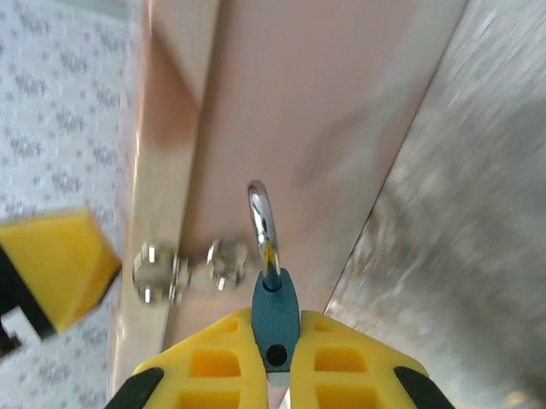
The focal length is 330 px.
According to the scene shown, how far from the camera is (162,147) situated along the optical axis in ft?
0.28

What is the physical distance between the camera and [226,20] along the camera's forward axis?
0.08 metres

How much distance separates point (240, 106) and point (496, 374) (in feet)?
0.32

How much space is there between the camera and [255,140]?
99 millimetres

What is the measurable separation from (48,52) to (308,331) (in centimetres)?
76.0

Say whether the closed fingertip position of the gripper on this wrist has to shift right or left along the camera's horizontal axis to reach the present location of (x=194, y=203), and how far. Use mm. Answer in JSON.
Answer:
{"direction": "left", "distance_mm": 26}

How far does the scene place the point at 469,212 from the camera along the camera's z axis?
93mm

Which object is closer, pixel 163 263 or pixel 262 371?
pixel 262 371

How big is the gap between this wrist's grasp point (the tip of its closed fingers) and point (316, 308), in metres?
0.06

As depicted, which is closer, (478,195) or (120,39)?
(478,195)

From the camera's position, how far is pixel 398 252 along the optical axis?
0.376 ft

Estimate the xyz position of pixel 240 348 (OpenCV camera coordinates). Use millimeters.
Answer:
(-7, 31, 72)

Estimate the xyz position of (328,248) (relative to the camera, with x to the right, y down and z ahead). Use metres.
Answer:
(0.022, 0.017, 0.133)

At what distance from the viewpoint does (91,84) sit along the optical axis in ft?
2.13

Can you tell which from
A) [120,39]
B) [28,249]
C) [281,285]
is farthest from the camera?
[120,39]

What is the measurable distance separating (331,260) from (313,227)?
0.02 m

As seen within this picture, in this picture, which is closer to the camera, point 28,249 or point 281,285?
point 281,285

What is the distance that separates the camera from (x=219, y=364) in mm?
72

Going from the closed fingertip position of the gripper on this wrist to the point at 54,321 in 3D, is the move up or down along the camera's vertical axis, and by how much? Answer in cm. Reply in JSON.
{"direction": "down", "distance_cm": 2.0}

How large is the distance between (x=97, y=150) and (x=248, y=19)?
2.191 ft

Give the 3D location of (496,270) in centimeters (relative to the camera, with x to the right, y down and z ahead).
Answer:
(5.8, 1.7, 8.6)

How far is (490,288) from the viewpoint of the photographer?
87 mm

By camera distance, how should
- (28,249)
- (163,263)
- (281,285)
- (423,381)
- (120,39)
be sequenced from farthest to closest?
(120,39) > (28,249) > (163,263) > (281,285) > (423,381)

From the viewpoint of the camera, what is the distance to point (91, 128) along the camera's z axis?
646 mm

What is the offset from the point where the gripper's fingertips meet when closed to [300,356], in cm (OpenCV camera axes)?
(0.4, -0.4, -2.6)

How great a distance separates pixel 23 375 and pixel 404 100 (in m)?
0.75

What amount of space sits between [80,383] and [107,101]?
0.54 m
